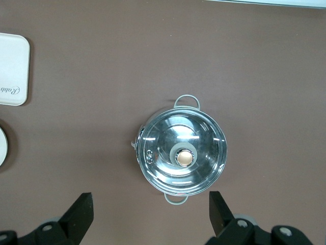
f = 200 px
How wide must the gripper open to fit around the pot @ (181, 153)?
23.6 centimeters.
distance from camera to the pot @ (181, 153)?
47.8 centimeters.
